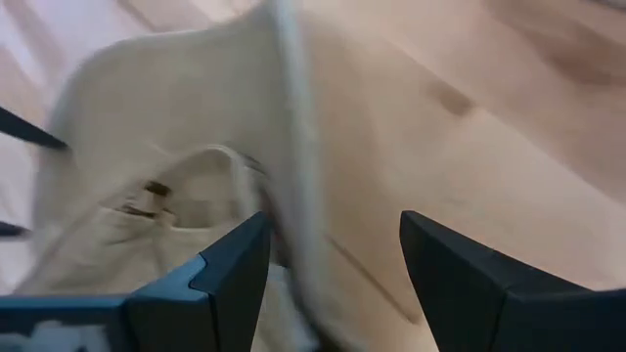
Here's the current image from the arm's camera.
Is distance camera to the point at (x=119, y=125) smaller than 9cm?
no
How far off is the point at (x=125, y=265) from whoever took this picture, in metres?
0.198m
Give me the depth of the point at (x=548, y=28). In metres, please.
0.119m
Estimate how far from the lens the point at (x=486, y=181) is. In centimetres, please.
12.6cm
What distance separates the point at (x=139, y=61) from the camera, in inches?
7.4in
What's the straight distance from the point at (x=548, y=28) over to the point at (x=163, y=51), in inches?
7.4in
